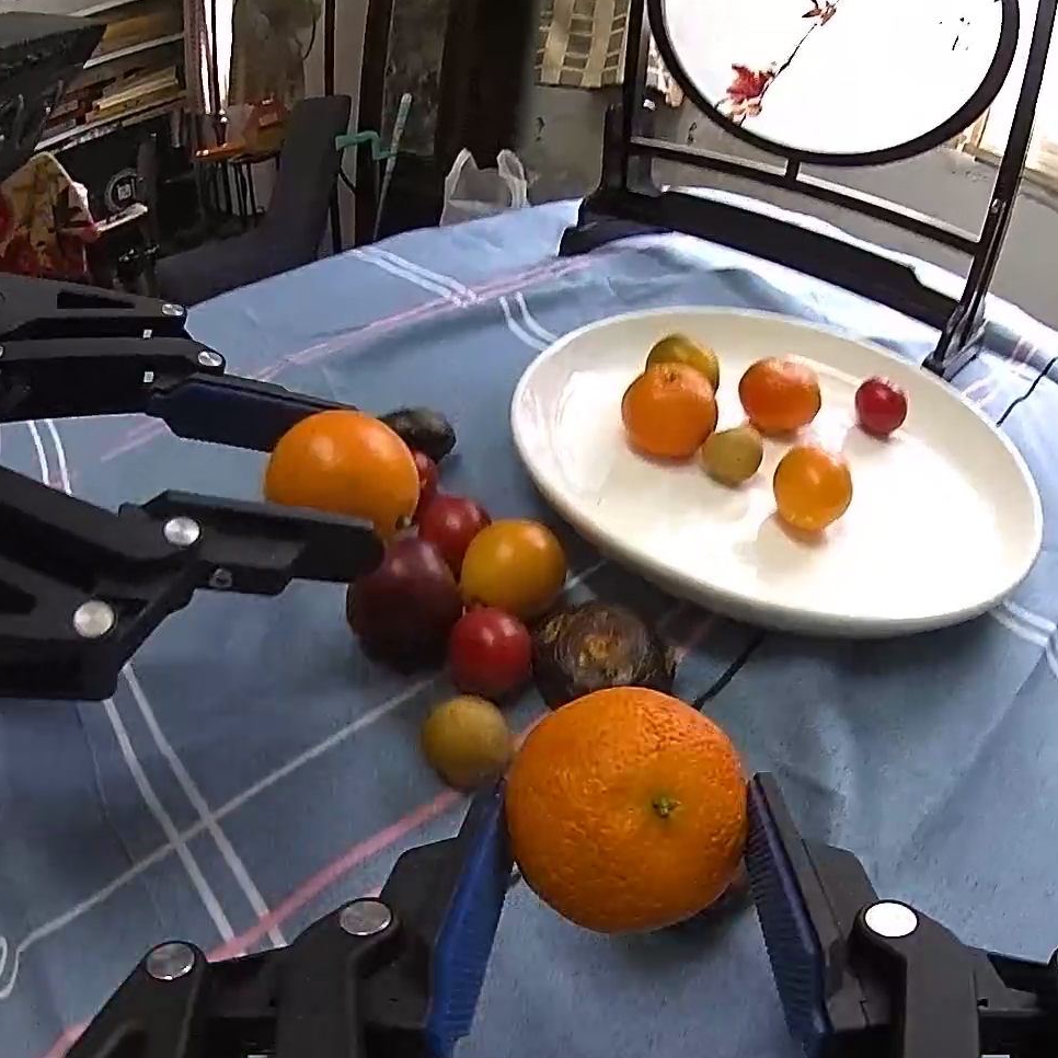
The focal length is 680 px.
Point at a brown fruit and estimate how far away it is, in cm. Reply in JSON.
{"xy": [601, 650], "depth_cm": 21.1}
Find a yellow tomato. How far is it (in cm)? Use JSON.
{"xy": [515, 568], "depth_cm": 22.5}
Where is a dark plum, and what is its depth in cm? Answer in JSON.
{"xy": [401, 600], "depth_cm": 21.0}
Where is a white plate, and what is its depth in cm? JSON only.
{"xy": [954, 541], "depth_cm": 28.8}
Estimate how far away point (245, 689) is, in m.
0.21
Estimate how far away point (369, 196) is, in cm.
157.4
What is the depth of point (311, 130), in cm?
147.4
